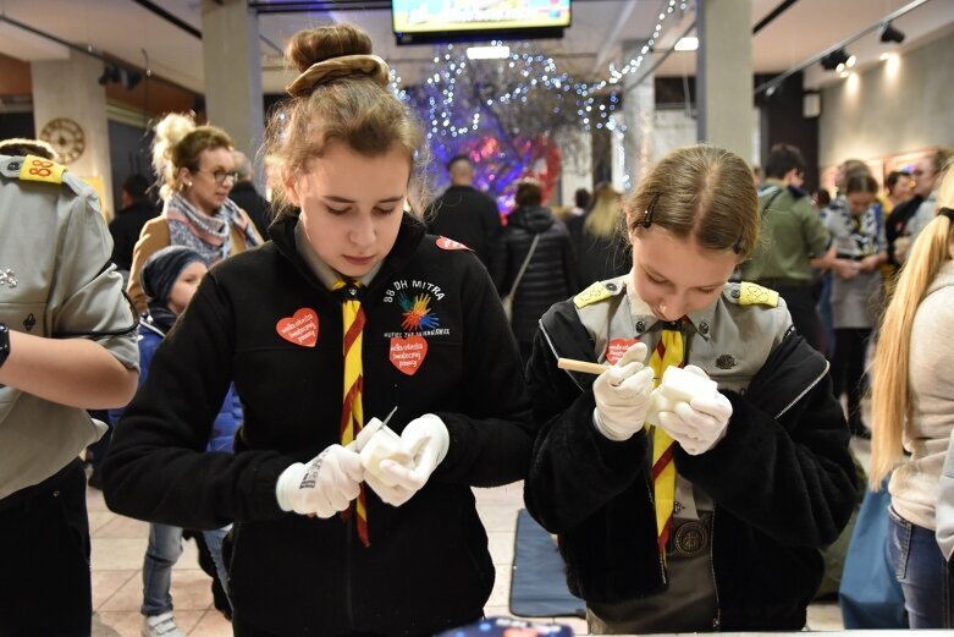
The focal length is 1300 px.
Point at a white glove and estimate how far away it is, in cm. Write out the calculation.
Pixel: (623, 395)
Edge pixels: (610, 439), (639, 342)
Size in pixels = √((639 - 610)² + (439 - 342)²) = 101 px
Actual size ≈ 14.5 cm
Distance = focal length × actual size / size in pixels = 1300 × 14.5 / 101 = 186.6 cm
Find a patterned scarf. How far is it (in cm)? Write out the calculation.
Pixel: (207, 228)
Edge pixels: (163, 213), (260, 242)
Size in pixels = √((260 - 163)² + (242 - 213)²) = 101 px
Actual size ≈ 24.6 cm
Distance = focal length × actual size / size in pixels = 1300 × 24.6 / 101 = 316.6 cm
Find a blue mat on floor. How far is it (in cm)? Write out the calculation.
Pixel: (539, 575)
Edge pixels: (520, 509), (553, 616)
Size in pixels = √((553 - 520)² + (616 - 509)²) = 112 px
Actual size ≈ 29.3 cm
Distance = focal length × actual size / size in pixels = 1300 × 29.3 / 112 = 340.1 cm
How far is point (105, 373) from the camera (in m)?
2.04
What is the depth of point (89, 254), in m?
2.05
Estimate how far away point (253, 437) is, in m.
1.94
